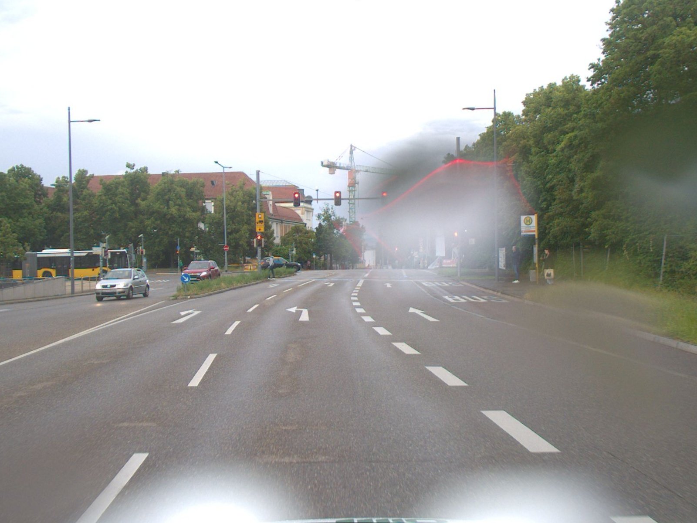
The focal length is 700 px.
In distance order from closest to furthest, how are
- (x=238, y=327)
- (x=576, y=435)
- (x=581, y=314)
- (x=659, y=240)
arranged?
(x=576, y=435)
(x=238, y=327)
(x=581, y=314)
(x=659, y=240)

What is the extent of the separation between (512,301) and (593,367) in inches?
620

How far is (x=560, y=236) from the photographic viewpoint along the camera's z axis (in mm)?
37820

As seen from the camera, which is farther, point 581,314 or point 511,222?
point 511,222

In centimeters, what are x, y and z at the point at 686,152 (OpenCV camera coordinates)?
(1237, -380, 2560)

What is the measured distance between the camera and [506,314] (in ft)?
62.5

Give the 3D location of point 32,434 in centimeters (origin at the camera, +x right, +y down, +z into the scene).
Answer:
(-282, 147, 630)

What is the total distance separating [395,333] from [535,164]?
3001 cm

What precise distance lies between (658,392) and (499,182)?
41.6 metres

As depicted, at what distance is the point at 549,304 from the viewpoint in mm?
21797

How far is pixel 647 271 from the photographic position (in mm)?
27653

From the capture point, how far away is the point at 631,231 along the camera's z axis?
91.5 feet

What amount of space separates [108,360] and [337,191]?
139ft

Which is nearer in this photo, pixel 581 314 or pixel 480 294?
pixel 581 314

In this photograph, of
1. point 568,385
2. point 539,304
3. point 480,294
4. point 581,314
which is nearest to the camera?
point 568,385

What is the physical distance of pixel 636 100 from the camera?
3432cm

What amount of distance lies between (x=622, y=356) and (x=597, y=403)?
4.01m

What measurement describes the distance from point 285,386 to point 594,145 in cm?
2625

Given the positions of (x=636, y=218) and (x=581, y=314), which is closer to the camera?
(x=581, y=314)

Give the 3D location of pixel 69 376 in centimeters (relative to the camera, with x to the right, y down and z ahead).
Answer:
(-363, 142, 918)

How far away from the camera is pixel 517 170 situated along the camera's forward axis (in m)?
47.7

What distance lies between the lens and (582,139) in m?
32.6

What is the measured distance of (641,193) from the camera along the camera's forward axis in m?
29.1
